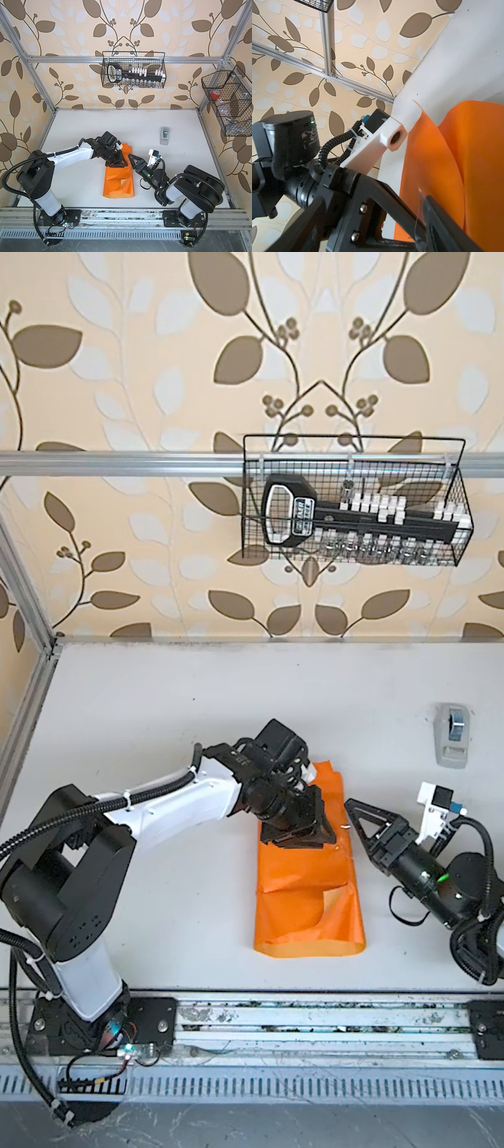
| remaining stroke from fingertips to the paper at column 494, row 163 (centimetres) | 3.0 |
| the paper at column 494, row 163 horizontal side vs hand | right |
